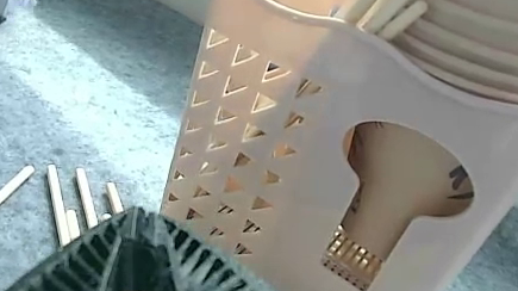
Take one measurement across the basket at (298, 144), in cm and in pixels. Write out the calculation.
Actual size ≈ 13.6 cm
Edge pixels: (194, 65), (471, 256)
Size in the image = sqrt((471 - 194)^2 + (256 - 65)^2) = 336 px
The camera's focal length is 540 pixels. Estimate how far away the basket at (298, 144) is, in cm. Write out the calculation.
Depth = focal length * actual size / size in the image = 540 * 13.6 / 336 = 21.9 cm
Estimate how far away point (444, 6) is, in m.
0.174
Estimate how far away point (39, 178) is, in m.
0.325
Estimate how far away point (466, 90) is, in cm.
17.9
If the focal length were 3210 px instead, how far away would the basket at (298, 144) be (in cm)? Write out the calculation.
Depth = focal length * actual size / size in the image = 3210 * 13.6 / 336 = 129.9 cm
